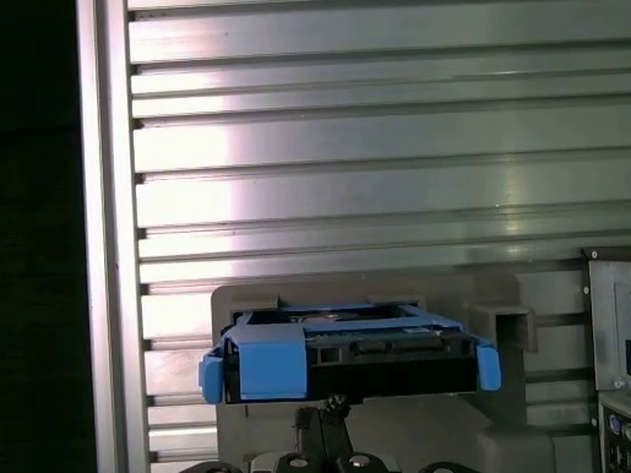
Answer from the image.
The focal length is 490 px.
(1) How far away does the disk at x=346, y=357 sit from the point where this was shot?
A: 19.3 centimetres
B: 4.3 centimetres
C: 9.1 centimetres
Solution: A
(2) Which is further off, pixel x=211, y=98 or pixel x=320, y=369?
A: pixel x=211, y=98
B: pixel x=320, y=369
Solution: A
(3) I wonder if pixel x=11, y=135 is further away from the camera than pixel x=156, y=188.
A: No
B: Yes
Solution: B
(4) Where along the depth axis is pixel x=391, y=112, counting from the camera?
A: 35.4 centimetres
B: 99.0 centimetres
C: 21.1 centimetres
D: 59.2 centimetres
Solution: A
(5) Find the distance between pixel x=234, y=414 and the camera.
A: 21.7 centimetres
B: 9.3 centimetres
C: 14.2 centimetres
D: 33.1 centimetres
Solution: D
